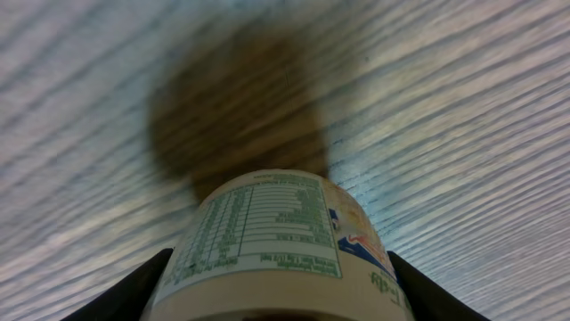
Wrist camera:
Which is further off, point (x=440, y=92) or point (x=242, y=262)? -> Point (x=440, y=92) is deeper.
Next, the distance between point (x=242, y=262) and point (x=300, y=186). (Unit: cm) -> Best guess: 3.5 centimeters.
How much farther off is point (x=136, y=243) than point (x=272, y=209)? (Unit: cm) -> 4.5 centimeters farther.
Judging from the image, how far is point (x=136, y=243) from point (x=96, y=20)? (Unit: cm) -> Straight line: 8.9 centimeters.
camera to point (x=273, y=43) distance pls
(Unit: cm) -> I'd estimate 9.9 centimeters.
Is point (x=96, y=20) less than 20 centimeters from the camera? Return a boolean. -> True
